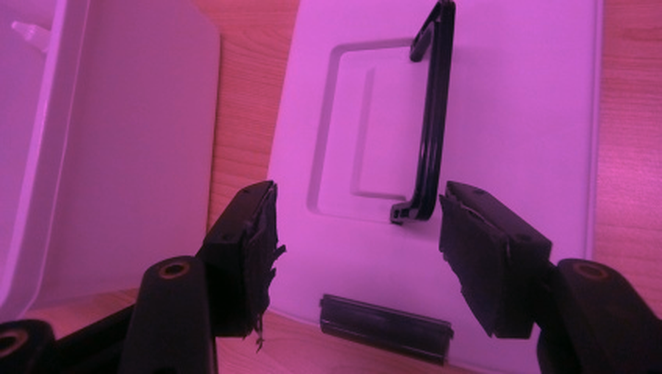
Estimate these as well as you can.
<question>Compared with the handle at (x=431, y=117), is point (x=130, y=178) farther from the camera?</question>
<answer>yes</answer>
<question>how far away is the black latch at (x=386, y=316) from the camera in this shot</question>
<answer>17.7 centimeters</answer>
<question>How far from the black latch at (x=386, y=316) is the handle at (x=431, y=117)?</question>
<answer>10.4 centimeters</answer>
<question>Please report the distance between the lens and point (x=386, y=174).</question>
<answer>19.4 centimeters</answer>
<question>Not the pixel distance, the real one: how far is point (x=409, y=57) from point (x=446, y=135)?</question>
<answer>5.4 centimeters</answer>
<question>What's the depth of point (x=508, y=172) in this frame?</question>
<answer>16.9 centimeters</answer>
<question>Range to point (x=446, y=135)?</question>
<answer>18.3 centimeters</answer>
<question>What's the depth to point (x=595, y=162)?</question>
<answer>15.8 centimeters</answer>
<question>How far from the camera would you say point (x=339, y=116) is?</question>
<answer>21.6 centimeters</answer>
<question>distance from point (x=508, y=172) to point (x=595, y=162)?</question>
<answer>3.7 centimeters</answer>
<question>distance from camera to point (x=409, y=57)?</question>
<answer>20.0 centimeters</answer>
